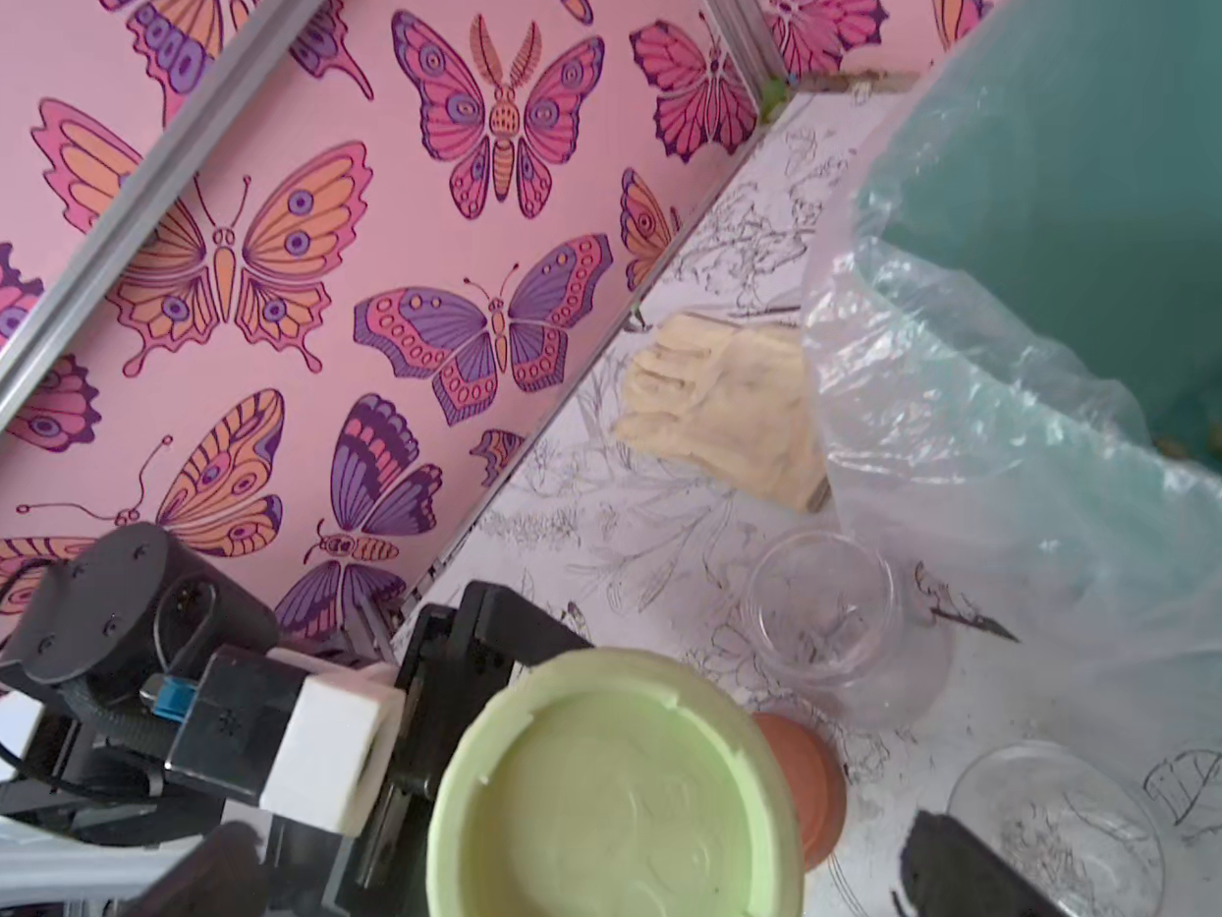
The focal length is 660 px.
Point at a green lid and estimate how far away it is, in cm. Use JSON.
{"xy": [613, 840], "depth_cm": 14.6}
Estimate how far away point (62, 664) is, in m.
0.208
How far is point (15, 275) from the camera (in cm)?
51.1
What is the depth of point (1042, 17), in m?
0.208
